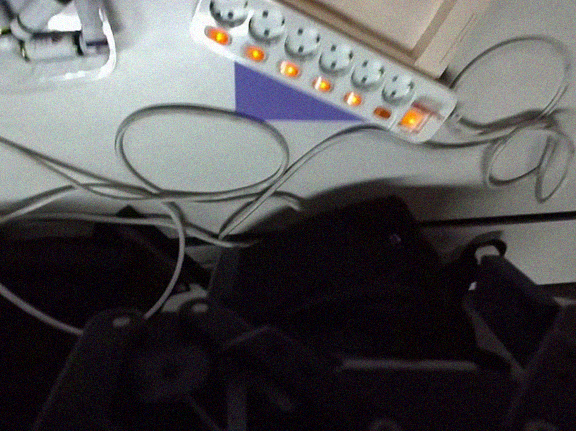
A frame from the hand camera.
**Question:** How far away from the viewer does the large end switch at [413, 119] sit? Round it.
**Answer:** Approx. 54 cm.

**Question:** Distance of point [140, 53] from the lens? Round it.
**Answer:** Approx. 50 cm.

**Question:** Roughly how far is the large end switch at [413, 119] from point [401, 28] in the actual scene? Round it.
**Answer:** Approx. 10 cm.

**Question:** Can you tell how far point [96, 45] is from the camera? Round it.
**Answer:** Approx. 47 cm.

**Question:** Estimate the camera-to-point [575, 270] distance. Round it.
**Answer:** Approx. 81 cm.

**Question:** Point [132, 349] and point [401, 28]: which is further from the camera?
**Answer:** Point [401, 28].

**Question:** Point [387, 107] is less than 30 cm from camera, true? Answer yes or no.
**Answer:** No.

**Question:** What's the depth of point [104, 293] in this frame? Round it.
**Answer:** Approx. 62 cm.

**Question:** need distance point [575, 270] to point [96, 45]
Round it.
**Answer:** Approx. 86 cm.

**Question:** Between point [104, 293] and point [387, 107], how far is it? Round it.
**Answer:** Approx. 46 cm.

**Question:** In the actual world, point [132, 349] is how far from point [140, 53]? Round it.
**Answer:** Approx. 47 cm.

